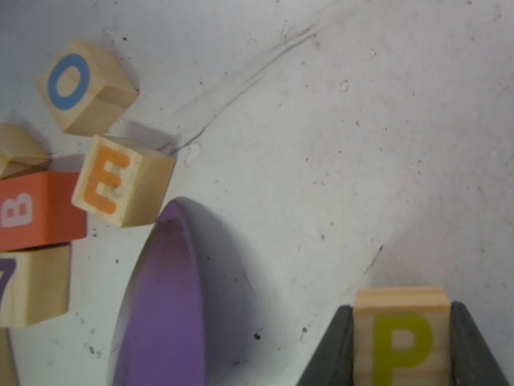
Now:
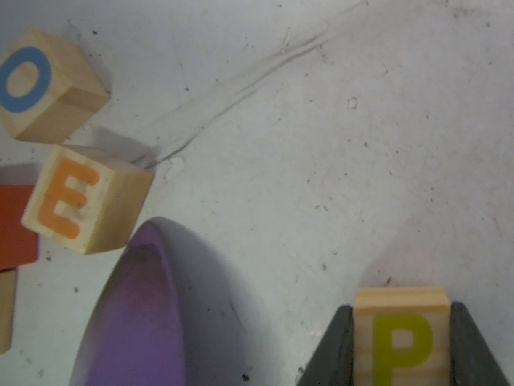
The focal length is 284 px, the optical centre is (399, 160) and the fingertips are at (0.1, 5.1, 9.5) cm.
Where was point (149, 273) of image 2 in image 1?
[174, 242]
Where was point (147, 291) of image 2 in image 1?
[170, 256]
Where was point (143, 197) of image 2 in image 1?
[168, 180]
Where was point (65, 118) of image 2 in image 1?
[103, 113]
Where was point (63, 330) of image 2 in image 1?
[108, 295]
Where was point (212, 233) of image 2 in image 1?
[226, 209]
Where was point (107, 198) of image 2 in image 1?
[137, 179]
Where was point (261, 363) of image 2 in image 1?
[270, 324]
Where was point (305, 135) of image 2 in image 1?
[303, 118]
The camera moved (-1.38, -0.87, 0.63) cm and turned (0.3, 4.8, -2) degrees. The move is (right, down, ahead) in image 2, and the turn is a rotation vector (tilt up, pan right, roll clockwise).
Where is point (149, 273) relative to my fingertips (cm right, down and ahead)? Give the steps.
In image 1: (174, 242)
Lens distortion: small
With the camera's turn undone = (174, 242) rotated by (-0.3, -4.8, 2) degrees = (129, 241)
Parallax in y = 241 - 273 = -32 px
Pixels from centre = 241 - 160 = 81 px
Depth = (focal length × move down - pixels from centre × move ahead) / parallax = (284 × (-0.87) - 81 × 0.63) / (-32) = (-247.08 - 51.03) / (-32) = -298.11 / (-32) = 9.3 cm
Right of the camera ≈ -8.2 cm
Down from the camera ≈ 3.5 cm
From the fingertips = (right, down, depth) - fingertips = (-8.2, 3.5, 9.3) - (0.1, 5.1, 9.5) = (-8.3, -1.6, -0.2) cm
Between the fingers? no
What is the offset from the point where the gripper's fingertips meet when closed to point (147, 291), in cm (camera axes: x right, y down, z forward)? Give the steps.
In image 1: (170, 256)
Lens distortion: small
With the camera's turn undone = (170, 256) rotated by (-0.3, -4.8, 2) degrees = (124, 256)
Parallax in y = 256 - 291 = -35 px
Pixels from centre = 256 - 160 = 96 px
Depth = (focal length × move down - pixels from centre × move ahead) / parallax = (284 × (-0.87) - 96 × 0.63) / (-35) = (-247.08 - 60.48) / (-35) = -307.56 / (-35) = 8.8 cm
Right of the camera ≈ -7.8 cm
Down from the camera ≈ 3.8 cm
From the fingertips = (right, down, depth) - fingertips = (-7.8, 3.8, 8.8) - (0.1, 5.1, 9.5) = (-7.9, -1.3, -0.7) cm
Between the fingers? no
